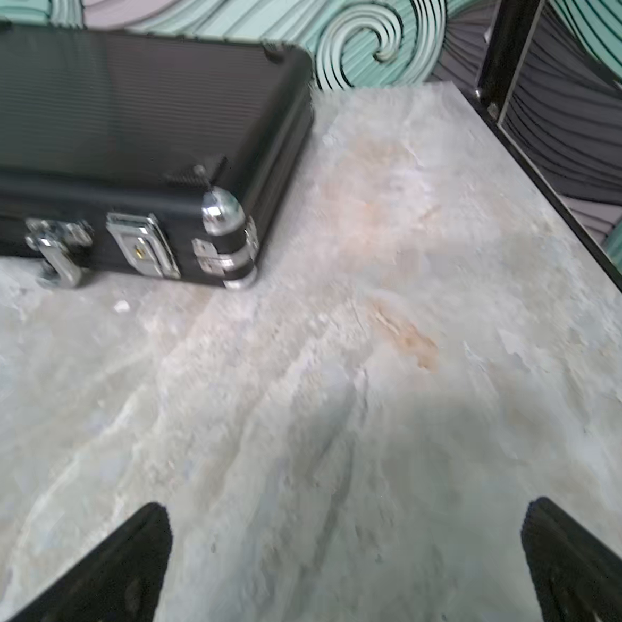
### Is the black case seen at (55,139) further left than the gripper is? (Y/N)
Y

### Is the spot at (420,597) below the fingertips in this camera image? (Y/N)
Y

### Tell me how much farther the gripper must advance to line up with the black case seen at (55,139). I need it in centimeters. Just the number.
16.7

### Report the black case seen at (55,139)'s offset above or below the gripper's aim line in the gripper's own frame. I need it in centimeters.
up 8.1

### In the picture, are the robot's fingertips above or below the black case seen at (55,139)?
below

